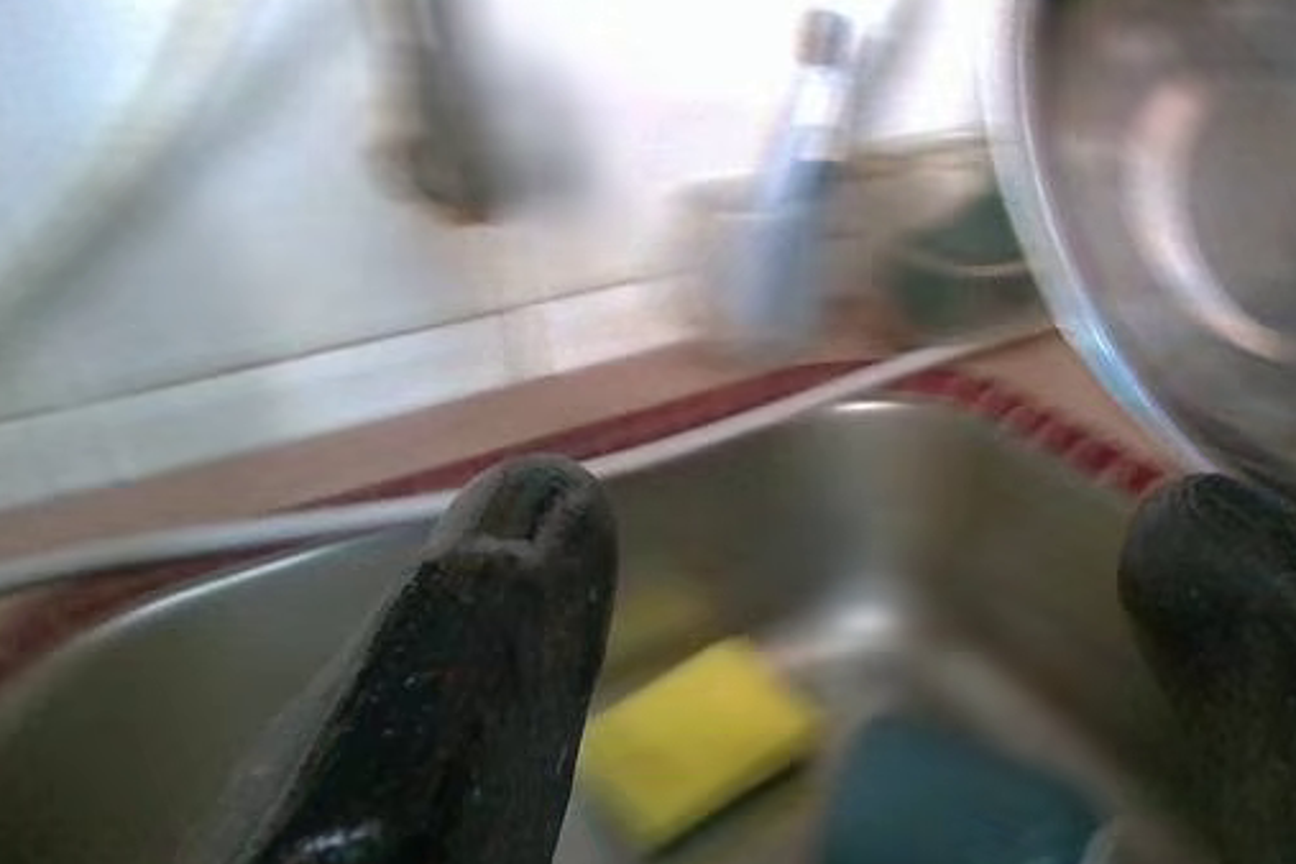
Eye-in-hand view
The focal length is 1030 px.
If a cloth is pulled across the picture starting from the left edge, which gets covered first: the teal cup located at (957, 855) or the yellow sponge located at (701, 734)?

The yellow sponge.

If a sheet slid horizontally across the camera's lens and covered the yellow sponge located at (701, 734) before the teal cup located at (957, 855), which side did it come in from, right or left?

Left.

